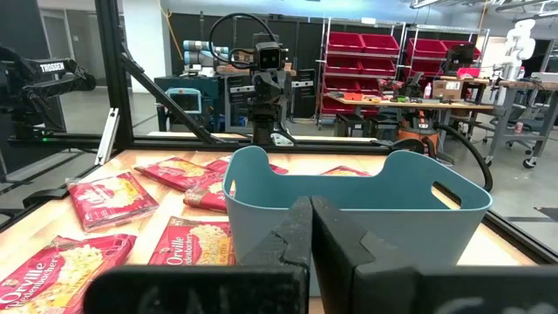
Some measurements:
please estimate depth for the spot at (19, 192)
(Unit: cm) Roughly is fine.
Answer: 227
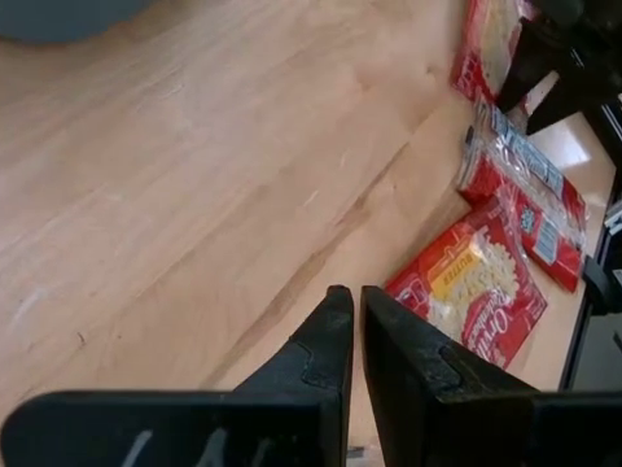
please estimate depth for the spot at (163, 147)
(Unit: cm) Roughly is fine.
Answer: 20
